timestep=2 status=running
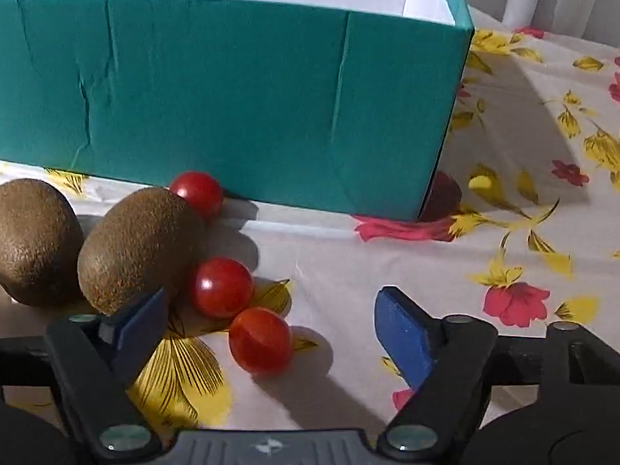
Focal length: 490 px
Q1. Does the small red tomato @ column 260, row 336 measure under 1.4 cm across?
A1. No

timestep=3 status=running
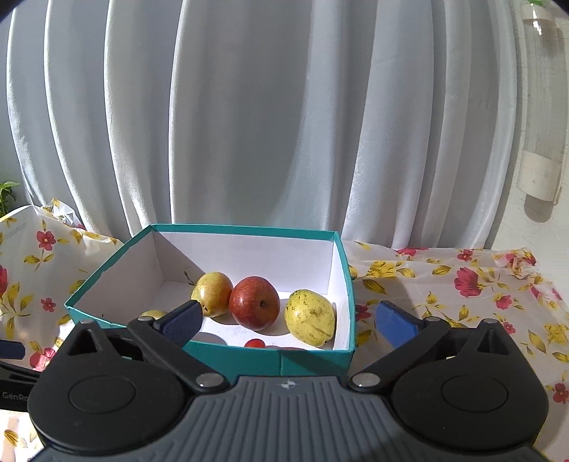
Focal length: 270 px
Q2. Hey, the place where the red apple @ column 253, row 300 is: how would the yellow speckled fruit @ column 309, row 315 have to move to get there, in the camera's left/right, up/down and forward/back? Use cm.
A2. Left 6.6 cm / up 1.2 cm / forward 2.2 cm

